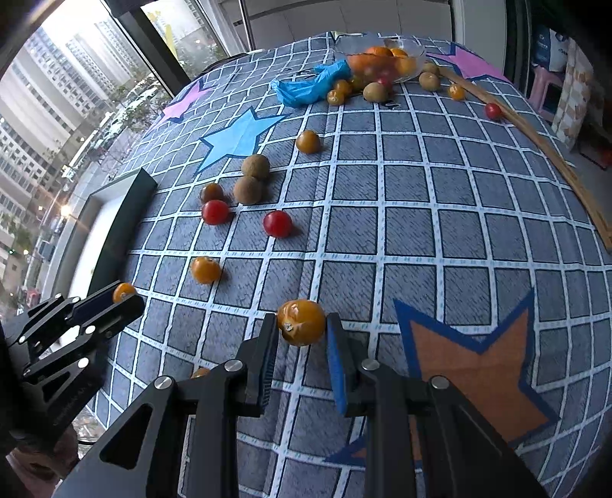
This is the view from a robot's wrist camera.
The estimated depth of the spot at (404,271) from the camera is 0.135 m.
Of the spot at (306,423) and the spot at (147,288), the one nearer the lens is the spot at (306,423).
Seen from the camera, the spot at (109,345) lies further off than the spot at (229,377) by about 0.116 m.
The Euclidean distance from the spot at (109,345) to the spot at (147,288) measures 0.091 m.
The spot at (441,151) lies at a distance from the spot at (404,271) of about 0.120 m.
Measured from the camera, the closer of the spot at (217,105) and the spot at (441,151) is the spot at (441,151).
